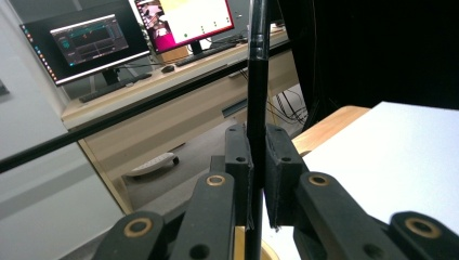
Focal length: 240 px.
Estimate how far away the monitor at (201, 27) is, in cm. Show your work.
Physical span ≈ 63.0 cm
Edges: (145, 27), (233, 27)
Span in pixels = 233 - 145 = 88 px
Depth = focal length × physical span / span in pixels = 240 × 63.0 / 88 = 171.8 cm
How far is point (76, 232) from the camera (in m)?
1.272
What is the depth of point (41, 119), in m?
1.065
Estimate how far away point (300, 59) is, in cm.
144.2
